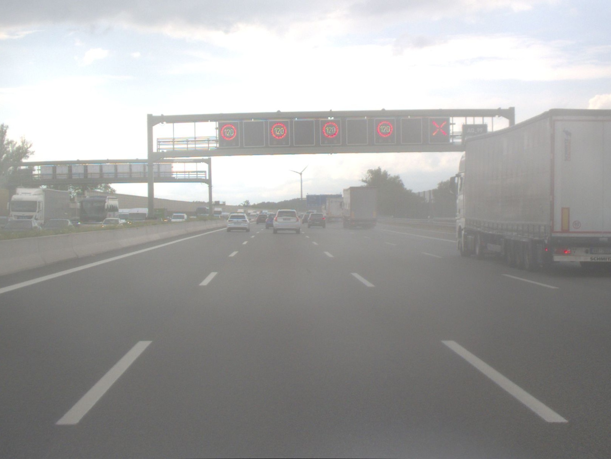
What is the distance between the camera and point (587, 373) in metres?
12.7

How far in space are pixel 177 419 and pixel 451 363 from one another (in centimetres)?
432

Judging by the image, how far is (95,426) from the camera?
928 cm

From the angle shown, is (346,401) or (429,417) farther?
(346,401)

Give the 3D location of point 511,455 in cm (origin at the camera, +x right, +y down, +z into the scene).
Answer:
(130, 141, 826)

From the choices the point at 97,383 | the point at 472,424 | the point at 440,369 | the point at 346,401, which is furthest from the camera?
the point at 440,369

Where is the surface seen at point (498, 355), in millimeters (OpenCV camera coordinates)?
(2100, 1358, 14287)

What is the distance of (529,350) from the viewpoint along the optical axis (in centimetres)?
1465

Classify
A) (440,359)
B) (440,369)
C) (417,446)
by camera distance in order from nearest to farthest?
(417,446) < (440,369) < (440,359)

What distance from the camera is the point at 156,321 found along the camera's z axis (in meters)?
18.1

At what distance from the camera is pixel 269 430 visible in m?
9.14

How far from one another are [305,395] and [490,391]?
62.2 inches

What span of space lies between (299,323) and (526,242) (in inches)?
760

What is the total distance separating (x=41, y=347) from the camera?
48.3ft

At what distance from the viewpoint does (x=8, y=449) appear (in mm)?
8468

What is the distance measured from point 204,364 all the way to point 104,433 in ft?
13.4

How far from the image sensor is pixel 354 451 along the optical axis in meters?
8.43

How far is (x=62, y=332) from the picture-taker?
650 inches

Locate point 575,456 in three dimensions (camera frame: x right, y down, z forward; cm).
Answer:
(174, 145, 846)

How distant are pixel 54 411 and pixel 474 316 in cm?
1056

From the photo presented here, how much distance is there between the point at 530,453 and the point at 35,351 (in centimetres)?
745

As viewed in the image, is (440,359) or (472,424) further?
(440,359)

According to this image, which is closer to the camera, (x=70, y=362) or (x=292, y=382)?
(x=292, y=382)
